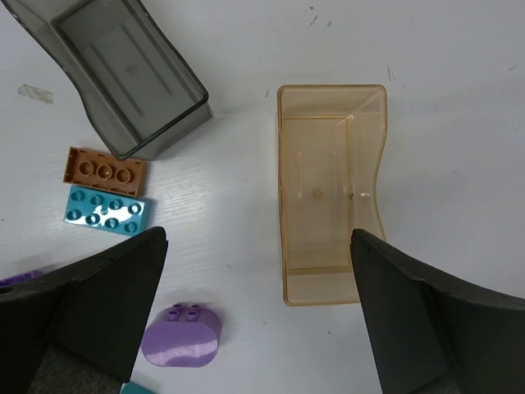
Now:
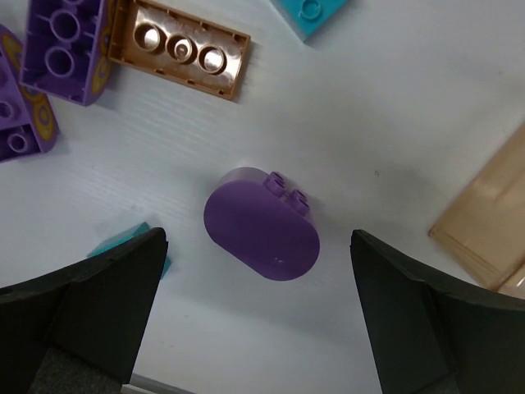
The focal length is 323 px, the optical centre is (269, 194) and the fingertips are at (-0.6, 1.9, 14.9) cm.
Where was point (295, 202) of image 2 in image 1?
[188, 317]
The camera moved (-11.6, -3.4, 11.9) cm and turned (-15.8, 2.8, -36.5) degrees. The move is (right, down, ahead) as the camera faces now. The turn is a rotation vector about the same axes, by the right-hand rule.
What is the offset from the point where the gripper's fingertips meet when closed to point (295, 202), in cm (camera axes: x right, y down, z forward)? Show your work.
Match in image 1: (188, 317)
Lens distortion: small
Corrected for the turn = (188, 317) rotated by (15.8, -2.8, 36.5) degrees = (146, 155)
Parallax in x = 146 - 295 = -149 px
Pixels from centre = 146 - 269 = -123 px
Depth = (focal length * move right - pixels from centre * move ahead) / parallax = (323 * (-11.6) - (-123) * 11.9) / (-149) = (-3746.8 - (-1463.7)) / (-149) = -2283.1 / (-149) = 15.3 cm
Right of the camera = (x - centre x) * depth / focal length = (295 - 269) * 15.3 / 323 = 1.2 cm
Down from the camera = (y - centre y) * depth / focal length = (202 - 194) * 15.3 / 323 = 0.4 cm
Offset = (right, down, depth) - fingertips = (1.2, 0.4, 15.3) - (-0.6, 1.9, 14.9) = (1.8, -1.5, 0.4) cm
Between the fingers? maybe
